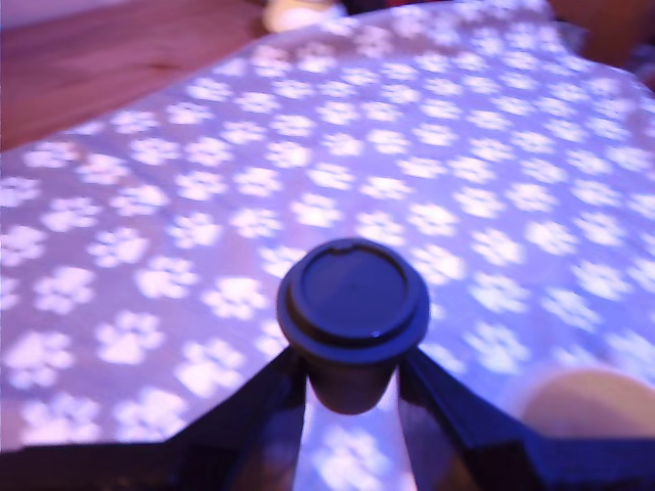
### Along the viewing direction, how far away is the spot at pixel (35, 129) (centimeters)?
36.7

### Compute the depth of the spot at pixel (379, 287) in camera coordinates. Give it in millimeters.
104

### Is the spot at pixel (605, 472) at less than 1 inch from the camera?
nope

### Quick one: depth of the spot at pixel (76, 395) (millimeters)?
233

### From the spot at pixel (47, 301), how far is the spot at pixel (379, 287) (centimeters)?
23.9

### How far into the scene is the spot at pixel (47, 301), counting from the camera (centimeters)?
26.7

